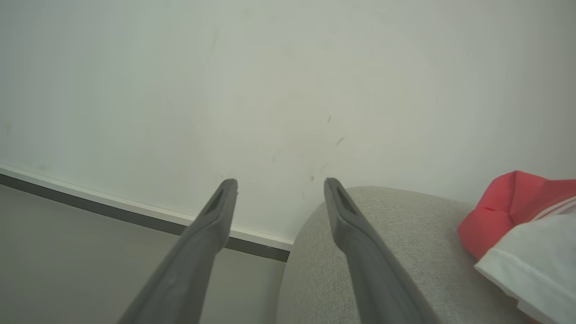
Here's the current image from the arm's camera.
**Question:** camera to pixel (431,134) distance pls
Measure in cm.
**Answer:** Its depth is about 39.3 centimeters.

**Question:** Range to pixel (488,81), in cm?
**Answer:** Close to 34.8 centimeters.

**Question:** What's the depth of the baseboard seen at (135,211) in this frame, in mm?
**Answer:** Its depth is about 513 millimeters.

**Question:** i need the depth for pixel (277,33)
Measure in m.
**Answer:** It's 0.351 meters away.

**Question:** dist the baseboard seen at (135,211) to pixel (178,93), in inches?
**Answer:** They're about 12.0 inches apart.

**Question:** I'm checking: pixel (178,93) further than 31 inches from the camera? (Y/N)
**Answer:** N

